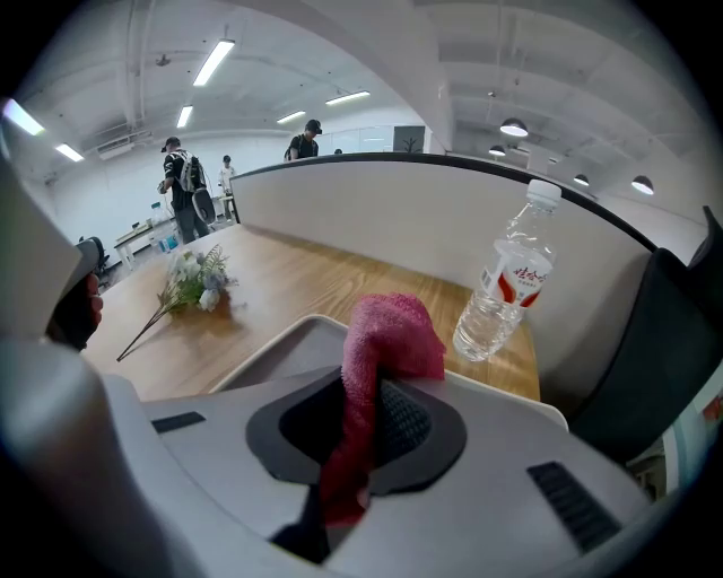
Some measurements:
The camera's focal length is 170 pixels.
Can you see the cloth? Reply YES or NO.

YES

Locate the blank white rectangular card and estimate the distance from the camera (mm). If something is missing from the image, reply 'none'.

none

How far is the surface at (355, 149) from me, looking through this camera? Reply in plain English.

Around 4125 mm.

